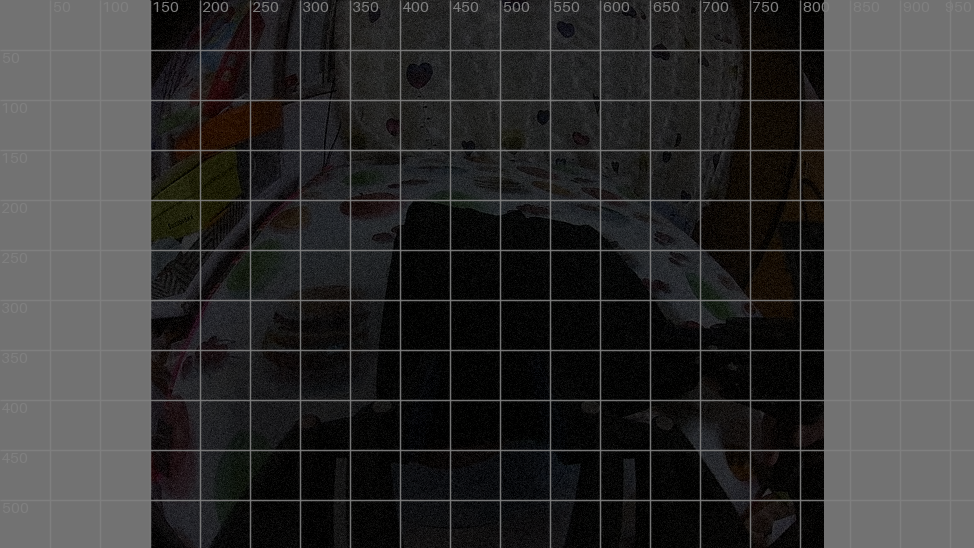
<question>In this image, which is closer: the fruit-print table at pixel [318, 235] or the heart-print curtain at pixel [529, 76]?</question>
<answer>the fruit-print table</answer>
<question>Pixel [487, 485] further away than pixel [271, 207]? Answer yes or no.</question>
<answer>no</answer>
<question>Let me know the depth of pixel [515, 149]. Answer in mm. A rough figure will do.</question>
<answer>about 610 mm</answer>
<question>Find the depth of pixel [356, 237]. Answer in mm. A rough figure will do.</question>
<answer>about 255 mm</answer>
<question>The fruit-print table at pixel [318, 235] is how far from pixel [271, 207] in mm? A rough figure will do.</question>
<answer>about 307 mm</answer>
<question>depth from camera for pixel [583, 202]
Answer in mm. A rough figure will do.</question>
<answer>about 413 mm</answer>
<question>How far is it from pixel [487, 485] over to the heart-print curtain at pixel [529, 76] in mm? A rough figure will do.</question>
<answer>about 719 mm</answer>
